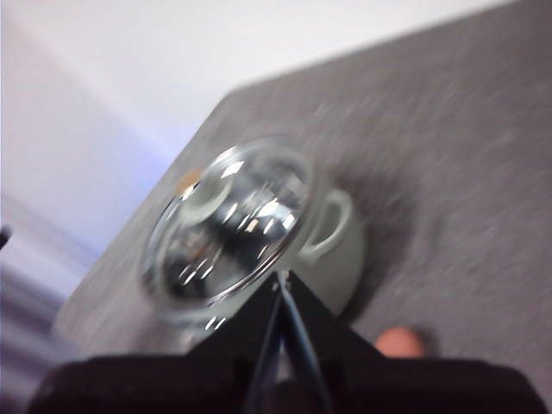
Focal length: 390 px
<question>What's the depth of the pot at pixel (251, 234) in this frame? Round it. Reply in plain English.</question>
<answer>The pot at pixel (251, 234) sits 20 in from the camera.</answer>
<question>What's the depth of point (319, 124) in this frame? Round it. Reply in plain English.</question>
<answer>Point (319, 124) sits 28 in from the camera.</answer>
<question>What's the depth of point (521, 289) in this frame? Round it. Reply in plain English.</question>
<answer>Point (521, 289) sits 14 in from the camera.</answer>
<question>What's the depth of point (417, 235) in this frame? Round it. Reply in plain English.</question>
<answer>Point (417, 235) sits 17 in from the camera.</answer>
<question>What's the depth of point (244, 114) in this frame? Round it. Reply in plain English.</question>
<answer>Point (244, 114) sits 38 in from the camera.</answer>
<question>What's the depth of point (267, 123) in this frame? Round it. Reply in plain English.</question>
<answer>Point (267, 123) sits 33 in from the camera.</answer>
